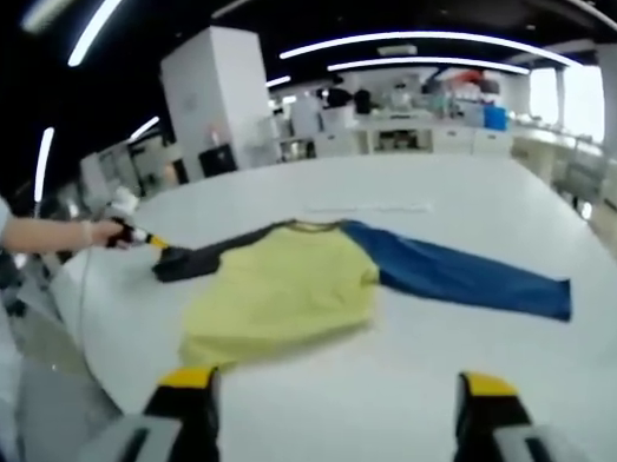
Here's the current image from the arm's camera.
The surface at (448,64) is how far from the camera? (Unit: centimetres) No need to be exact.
Around 411 cm.
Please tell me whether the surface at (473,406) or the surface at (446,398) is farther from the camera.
The surface at (446,398).
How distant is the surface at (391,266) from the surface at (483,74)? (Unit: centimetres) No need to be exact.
Around 581 cm.
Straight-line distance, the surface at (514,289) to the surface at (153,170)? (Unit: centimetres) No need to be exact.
Around 590 cm.
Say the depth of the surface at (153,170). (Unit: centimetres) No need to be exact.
Around 459 cm.
